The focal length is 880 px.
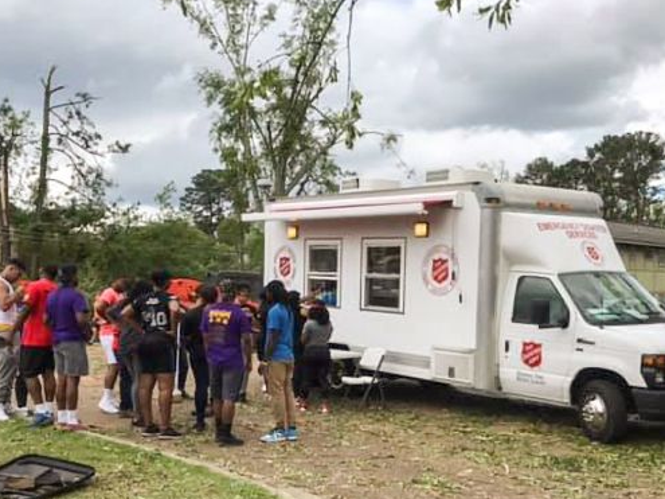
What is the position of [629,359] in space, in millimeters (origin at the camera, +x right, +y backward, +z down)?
(3088, -9148, 1146)

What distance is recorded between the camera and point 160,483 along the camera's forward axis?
21.9 ft

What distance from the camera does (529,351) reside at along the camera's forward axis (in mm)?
10122

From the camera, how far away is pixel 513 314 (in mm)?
10346

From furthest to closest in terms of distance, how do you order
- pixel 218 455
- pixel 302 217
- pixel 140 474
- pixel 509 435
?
pixel 302 217, pixel 509 435, pixel 218 455, pixel 140 474

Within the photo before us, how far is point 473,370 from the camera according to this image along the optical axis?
10.4 meters

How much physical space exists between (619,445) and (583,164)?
57654 mm

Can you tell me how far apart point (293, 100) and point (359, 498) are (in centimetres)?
483

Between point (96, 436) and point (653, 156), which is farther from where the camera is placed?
point (653, 156)

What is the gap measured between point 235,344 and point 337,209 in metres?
3.74

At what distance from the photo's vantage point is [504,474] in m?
7.96

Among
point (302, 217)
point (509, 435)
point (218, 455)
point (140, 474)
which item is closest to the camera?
point (140, 474)

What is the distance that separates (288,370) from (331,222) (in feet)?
12.4

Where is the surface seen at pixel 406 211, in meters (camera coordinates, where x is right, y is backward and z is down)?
(0.93, -11.05, -0.47)

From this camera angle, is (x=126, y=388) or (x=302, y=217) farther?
(x=302, y=217)

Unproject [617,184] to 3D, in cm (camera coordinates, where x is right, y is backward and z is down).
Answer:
(2026, -6269, -459)

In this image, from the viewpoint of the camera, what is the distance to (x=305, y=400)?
11757 millimetres

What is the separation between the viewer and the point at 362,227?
12.1 m

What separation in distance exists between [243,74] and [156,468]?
515cm

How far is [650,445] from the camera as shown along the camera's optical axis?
9.33m

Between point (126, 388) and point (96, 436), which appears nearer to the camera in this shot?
point (96, 436)

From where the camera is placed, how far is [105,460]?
7.46m

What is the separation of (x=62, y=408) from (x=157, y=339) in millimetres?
1236
